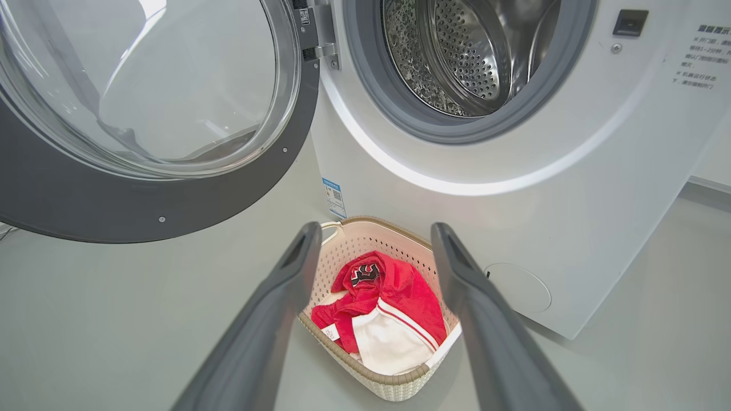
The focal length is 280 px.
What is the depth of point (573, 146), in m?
0.323
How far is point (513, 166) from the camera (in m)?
0.384
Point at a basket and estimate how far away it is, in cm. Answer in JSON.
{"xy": [364, 234], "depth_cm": 57.1}
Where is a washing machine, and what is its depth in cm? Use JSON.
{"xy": [509, 119], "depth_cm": 35.5}
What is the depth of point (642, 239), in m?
0.314
